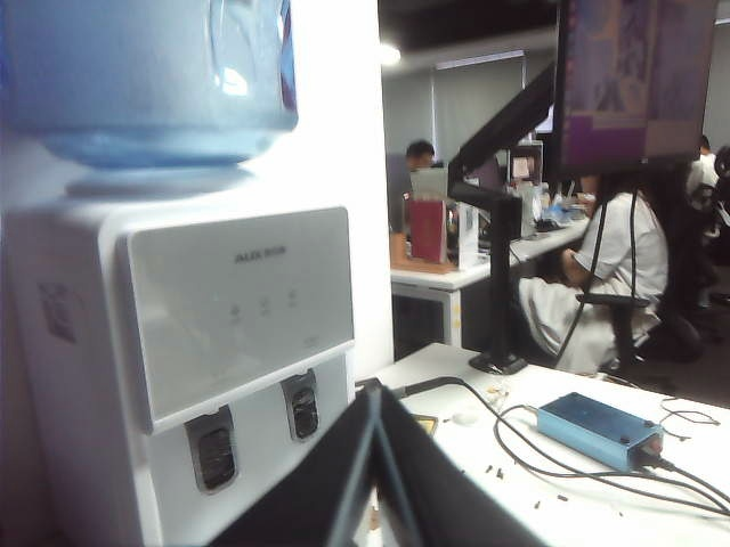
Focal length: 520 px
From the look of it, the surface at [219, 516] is 0.53 m from the camera.
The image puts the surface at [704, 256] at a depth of 2.25 m.
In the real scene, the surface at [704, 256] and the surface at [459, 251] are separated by 1.25 m, point to point.
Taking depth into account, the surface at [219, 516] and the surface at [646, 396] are 0.70 m apart.
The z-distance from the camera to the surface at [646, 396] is 0.87 m.
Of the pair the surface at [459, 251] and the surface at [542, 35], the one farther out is the surface at [542, 35].
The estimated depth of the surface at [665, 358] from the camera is 2.12 m.
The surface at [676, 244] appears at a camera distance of 2.10 m.
